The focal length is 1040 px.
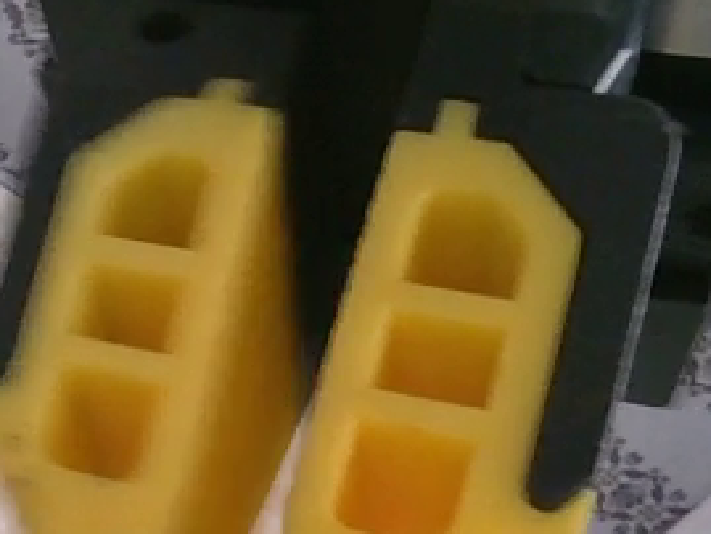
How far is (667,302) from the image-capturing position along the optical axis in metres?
0.148

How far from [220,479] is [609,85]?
57mm

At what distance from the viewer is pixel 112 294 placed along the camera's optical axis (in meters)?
0.107

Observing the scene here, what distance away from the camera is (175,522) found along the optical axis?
96mm

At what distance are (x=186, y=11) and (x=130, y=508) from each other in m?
0.061

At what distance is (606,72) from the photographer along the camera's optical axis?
110mm

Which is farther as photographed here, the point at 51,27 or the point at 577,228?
the point at 51,27

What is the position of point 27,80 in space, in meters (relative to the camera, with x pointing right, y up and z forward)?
(-0.222, 0.126, 0.705)

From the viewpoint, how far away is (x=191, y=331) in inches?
4.03

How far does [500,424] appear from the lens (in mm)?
95

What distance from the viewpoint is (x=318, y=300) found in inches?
5.81

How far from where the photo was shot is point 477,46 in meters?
0.112

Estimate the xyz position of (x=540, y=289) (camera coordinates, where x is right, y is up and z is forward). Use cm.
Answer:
(1.7, -0.2, 10.0)

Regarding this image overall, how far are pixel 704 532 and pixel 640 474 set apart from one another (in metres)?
0.404

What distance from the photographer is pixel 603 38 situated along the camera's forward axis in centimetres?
11.0

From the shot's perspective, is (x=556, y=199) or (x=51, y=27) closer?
(x=556, y=199)

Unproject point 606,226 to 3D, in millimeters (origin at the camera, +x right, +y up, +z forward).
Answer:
(23, 3, 102)

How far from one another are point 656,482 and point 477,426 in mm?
844

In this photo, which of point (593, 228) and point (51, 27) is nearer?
point (593, 228)

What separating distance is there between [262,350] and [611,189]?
0.043 meters

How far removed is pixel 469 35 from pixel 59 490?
2.43 inches
